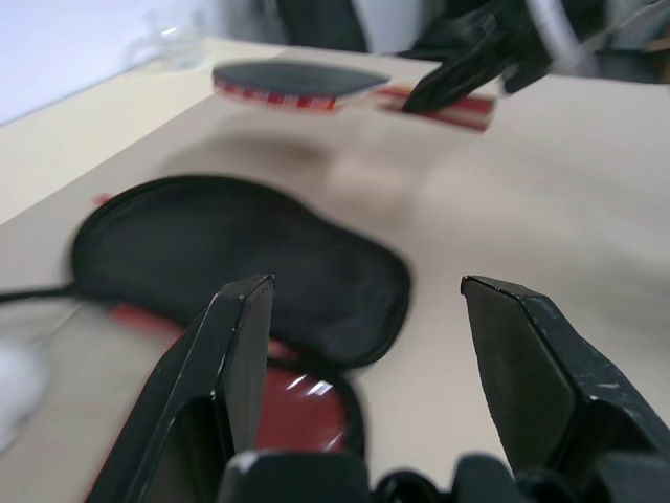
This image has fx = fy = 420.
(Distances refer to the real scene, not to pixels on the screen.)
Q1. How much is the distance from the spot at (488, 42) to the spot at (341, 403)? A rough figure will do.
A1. 232 mm.

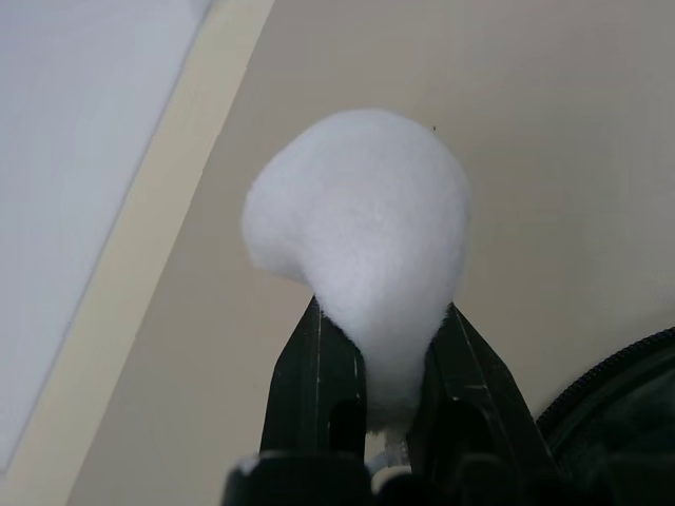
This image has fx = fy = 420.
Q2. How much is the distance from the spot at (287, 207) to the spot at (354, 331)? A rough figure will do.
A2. 25 mm.

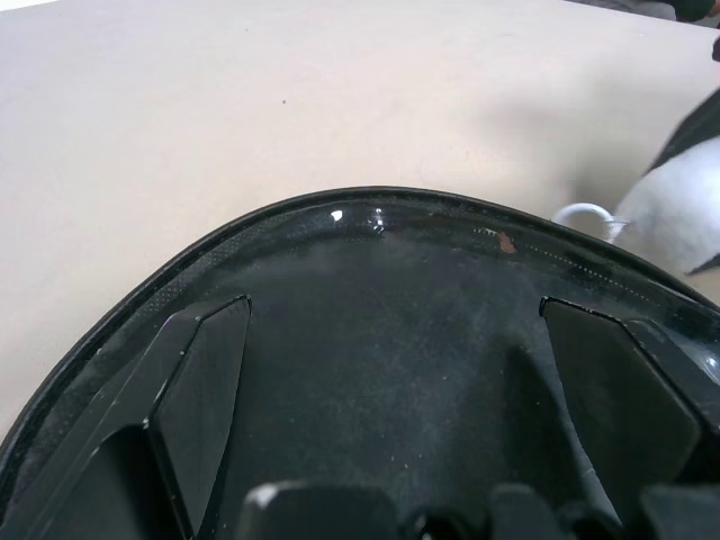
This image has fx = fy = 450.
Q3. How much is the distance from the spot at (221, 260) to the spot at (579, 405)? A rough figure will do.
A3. 93 mm.

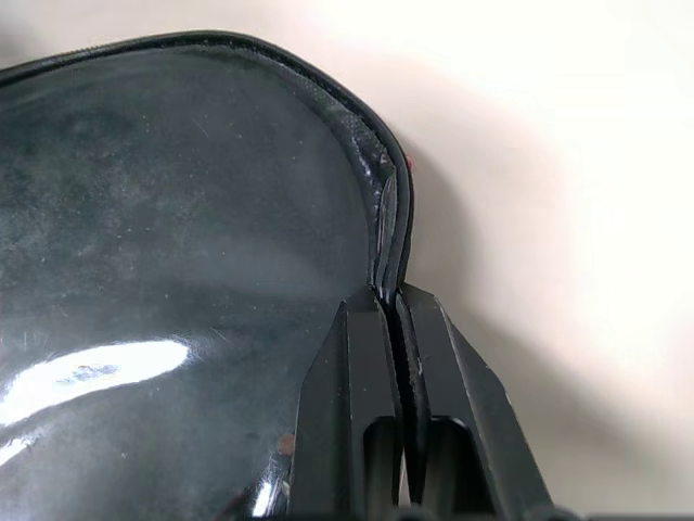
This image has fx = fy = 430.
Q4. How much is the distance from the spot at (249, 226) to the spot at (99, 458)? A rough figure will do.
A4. 66 mm.

